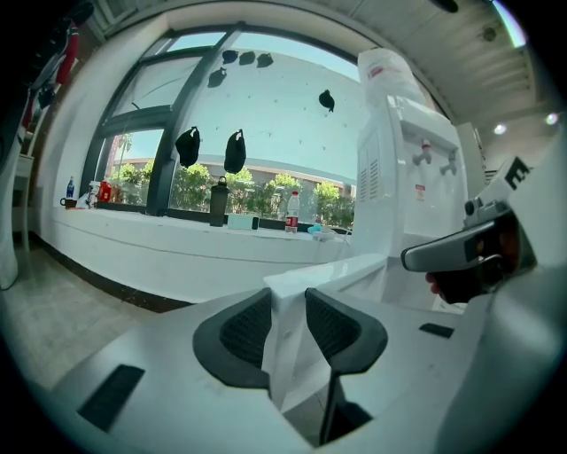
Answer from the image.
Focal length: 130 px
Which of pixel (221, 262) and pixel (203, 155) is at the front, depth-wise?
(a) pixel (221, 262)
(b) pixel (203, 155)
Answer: (a)
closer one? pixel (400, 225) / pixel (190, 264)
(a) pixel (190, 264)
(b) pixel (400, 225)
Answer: (b)
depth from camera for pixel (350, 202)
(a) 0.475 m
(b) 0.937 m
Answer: (b)
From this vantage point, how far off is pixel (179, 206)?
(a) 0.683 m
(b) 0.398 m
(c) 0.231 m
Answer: (a)
